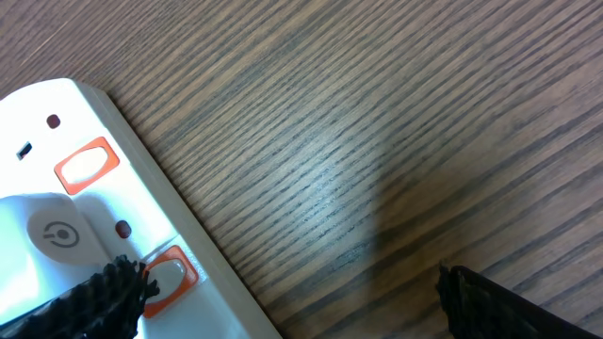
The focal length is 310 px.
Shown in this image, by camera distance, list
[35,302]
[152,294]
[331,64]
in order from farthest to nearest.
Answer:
[331,64] → [152,294] → [35,302]

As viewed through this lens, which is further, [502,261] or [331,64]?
[331,64]

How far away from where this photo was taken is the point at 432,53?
0.377 feet

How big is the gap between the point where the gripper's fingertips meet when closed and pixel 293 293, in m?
0.027

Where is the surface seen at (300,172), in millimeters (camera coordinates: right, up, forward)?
(1, -2, 122)

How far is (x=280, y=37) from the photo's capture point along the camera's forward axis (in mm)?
130

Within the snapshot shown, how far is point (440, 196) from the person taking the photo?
11.0 centimetres

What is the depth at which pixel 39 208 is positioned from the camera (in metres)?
0.089

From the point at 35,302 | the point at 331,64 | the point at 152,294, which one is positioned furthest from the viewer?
the point at 331,64

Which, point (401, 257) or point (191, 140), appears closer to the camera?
point (401, 257)

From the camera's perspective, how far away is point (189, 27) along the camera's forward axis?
5.53 inches

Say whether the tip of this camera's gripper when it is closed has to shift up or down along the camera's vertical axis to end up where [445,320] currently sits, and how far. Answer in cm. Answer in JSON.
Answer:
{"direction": "down", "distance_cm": 1.8}

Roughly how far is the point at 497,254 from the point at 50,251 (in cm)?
13.8

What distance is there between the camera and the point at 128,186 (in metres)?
0.115

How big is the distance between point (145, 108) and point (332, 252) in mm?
106

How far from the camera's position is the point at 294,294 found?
118mm

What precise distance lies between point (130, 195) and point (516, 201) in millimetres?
138

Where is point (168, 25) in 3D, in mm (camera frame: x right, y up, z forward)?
(-62, 67, 143)

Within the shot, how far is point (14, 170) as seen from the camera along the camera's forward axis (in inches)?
4.82

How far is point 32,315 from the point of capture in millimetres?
61

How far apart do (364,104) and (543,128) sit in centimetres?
6.2

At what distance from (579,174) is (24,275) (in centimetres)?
16.8

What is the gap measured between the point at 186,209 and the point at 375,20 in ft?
0.356

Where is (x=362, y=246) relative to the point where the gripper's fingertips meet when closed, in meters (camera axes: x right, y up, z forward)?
(0.024, 0.006, 0.020)

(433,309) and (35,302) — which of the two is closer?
(35,302)

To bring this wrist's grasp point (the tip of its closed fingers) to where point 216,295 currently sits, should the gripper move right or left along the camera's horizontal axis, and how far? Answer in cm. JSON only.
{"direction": "left", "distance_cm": 2.8}

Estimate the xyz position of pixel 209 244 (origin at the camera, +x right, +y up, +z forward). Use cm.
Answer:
(-3.5, -3.0, 12.2)
